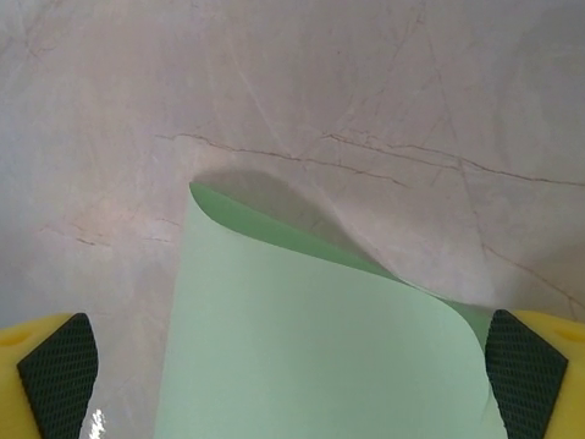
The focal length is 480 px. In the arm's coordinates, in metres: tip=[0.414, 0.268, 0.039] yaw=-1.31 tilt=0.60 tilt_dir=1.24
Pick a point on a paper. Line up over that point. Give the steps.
Paper: pixel (308, 349)
Where the gripper would land: (342, 289)
Gap right in the image ≈ -0.010 m
Gap up in the image ≈ -0.019 m
Image right, in the arm's axes = (cos(yaw), sin(yaw)) = (cos(-1.31), sin(-1.31)) = (0.258, -0.966)
Image up, in the arm's axes = (-sin(yaw), cos(yaw)) = (0.966, 0.258)
Move = gap right · image right + gap up · image up = -0.010 · (0.258, -0.966) + (-0.019) · (0.966, 0.258) = (-0.021, 0.005) m
Goal = tip + move = (0.414, 0.268) + (-0.021, 0.005) = (0.393, 0.273) m
Length of the move = √((-0.021)² + 0.005²) = 0.022 m
Already lined up (within 0.02 m)? 0.022 ≥ 0.02, so no
